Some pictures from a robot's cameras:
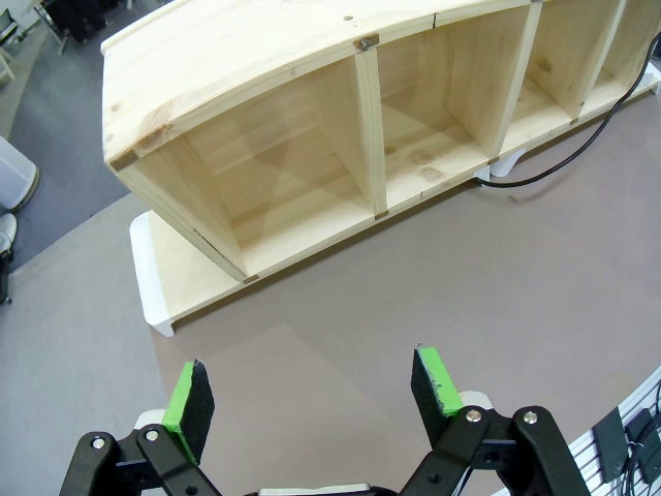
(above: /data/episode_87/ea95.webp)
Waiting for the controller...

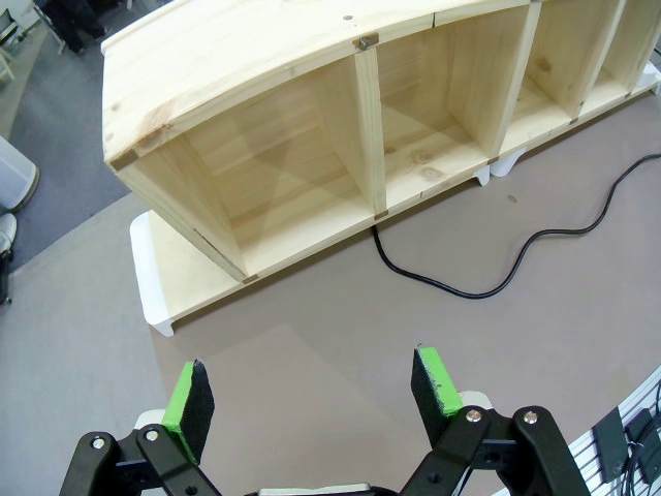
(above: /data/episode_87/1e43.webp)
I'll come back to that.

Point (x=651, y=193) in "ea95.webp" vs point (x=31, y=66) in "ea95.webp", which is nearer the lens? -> Point (x=651, y=193) in "ea95.webp"
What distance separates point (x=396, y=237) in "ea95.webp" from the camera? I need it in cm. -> About 53.9 cm
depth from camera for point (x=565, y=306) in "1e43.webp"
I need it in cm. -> About 45.8 cm
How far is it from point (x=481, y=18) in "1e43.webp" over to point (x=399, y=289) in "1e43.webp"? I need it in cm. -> About 36.5 cm
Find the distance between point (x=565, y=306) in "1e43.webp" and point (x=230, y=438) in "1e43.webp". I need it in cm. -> About 50.8 cm
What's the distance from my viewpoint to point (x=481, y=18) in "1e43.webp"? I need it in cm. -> About 33.6 cm
